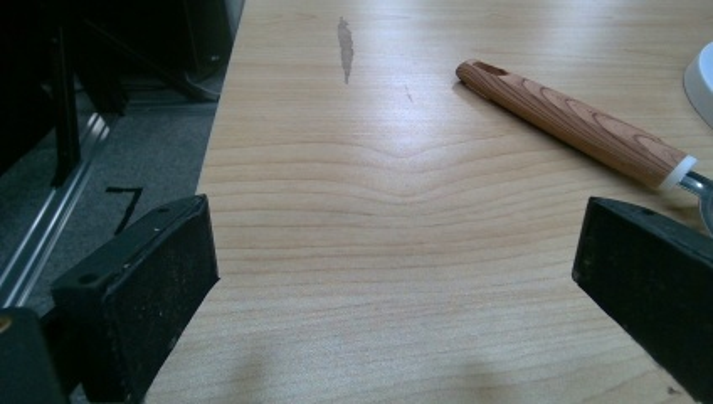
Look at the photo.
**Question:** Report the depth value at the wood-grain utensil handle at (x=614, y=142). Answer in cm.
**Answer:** The wood-grain utensil handle at (x=614, y=142) is at a depth of 16.4 cm.

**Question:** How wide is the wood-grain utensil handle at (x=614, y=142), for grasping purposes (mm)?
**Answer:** The width of the wood-grain utensil handle at (x=614, y=142) is 19 mm.

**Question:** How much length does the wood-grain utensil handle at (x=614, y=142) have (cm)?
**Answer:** The true length of the wood-grain utensil handle at (x=614, y=142), not its pixel size, is 12.0 cm.

